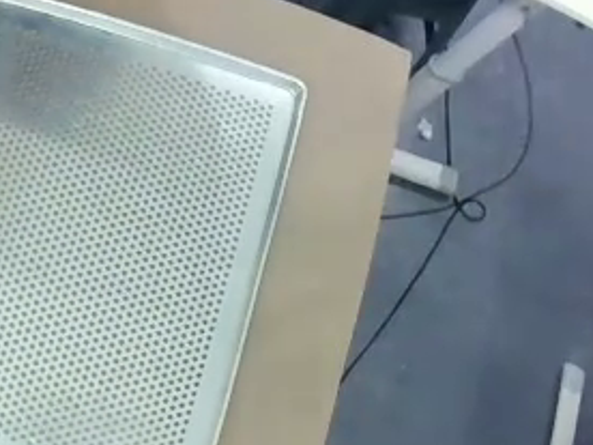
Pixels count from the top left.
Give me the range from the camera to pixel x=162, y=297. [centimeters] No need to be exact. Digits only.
64

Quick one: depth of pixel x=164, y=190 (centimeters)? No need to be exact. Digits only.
66

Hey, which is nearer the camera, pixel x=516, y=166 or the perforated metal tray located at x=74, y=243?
perforated metal tray located at x=74, y=243

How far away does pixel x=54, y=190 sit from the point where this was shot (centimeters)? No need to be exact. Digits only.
63

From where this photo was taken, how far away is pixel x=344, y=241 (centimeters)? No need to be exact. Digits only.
70

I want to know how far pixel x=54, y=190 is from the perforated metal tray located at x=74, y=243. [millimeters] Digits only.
49

